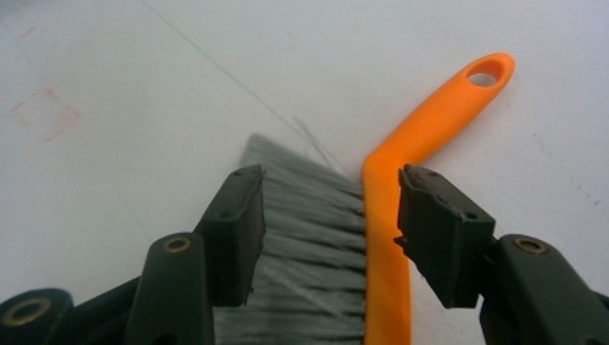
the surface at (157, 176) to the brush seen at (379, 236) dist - 11.7 cm
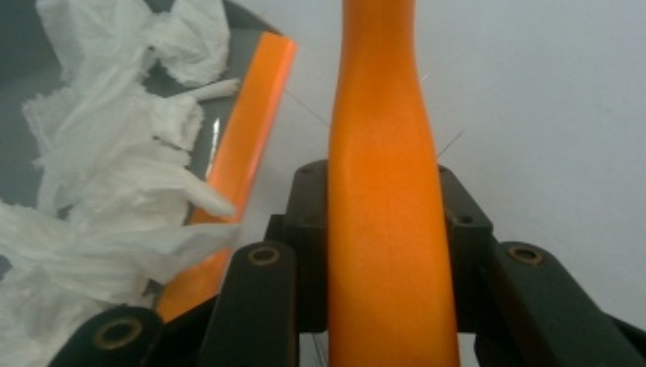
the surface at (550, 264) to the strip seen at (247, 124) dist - 13.3 cm
